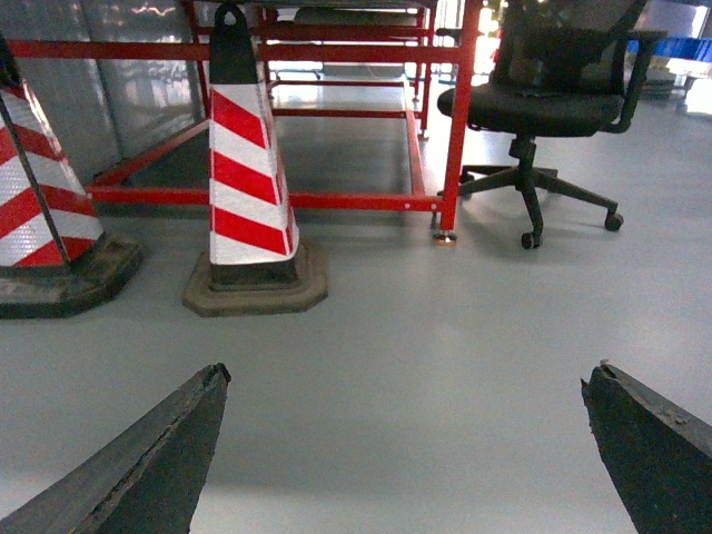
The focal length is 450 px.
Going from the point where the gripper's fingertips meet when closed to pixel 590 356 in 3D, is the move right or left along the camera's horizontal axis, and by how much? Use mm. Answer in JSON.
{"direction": "right", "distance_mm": 493}

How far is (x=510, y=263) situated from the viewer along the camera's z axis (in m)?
1.346

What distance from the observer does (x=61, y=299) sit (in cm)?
106.7

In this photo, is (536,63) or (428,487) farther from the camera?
(536,63)

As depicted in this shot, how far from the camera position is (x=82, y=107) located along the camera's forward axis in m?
1.648

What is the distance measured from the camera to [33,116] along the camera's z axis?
103.1 centimetres

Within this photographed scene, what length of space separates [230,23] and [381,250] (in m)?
0.730

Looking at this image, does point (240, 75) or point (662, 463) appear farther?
point (240, 75)

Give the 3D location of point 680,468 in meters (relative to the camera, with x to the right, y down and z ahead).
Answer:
(0.051, 0.031, 0.071)

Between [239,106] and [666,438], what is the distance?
1.046 meters

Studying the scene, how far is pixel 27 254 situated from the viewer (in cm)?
107.8

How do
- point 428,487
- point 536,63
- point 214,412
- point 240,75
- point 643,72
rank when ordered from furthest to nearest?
point 536,63, point 643,72, point 240,75, point 428,487, point 214,412

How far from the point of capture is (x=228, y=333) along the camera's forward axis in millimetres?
1047

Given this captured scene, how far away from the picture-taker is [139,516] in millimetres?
73

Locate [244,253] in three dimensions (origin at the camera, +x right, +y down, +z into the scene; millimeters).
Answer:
(-297, -61, 1113)

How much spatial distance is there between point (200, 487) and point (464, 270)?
125.6 centimetres

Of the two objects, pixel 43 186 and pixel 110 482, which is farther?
pixel 43 186

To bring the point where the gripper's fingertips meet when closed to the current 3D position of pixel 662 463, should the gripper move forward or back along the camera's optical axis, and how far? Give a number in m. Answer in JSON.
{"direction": "back", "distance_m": 0.026}

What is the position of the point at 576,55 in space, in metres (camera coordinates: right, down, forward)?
(0.723, -0.756, 1.500)

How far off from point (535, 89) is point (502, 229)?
1.600 feet

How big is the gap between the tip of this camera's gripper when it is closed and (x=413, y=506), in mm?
685

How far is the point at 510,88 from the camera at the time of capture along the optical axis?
1511mm

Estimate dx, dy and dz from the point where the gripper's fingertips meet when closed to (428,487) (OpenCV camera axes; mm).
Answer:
(97, 317, 619)

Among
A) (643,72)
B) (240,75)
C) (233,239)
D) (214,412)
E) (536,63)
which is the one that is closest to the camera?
(214,412)

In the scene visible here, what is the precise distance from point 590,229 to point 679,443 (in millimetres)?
1666

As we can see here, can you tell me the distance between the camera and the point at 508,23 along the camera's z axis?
5.227 feet
